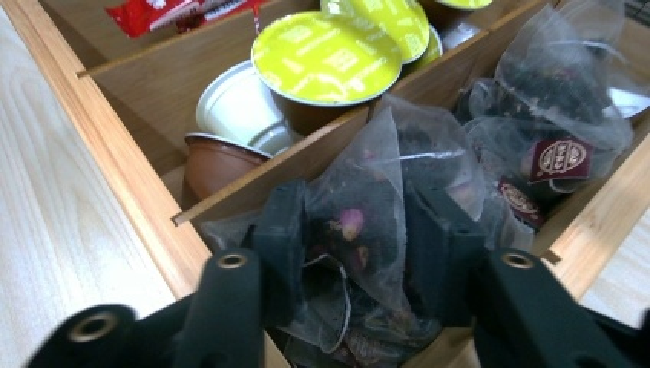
Relative to the camera, the tea bag located at (361, 207) sits at a depth of 0.091 m.
Along the camera's viewing axis, the spot at (502, 112) is 0.144 m out.
The spot at (71, 281) has a depth from the camera of 0.150 m.
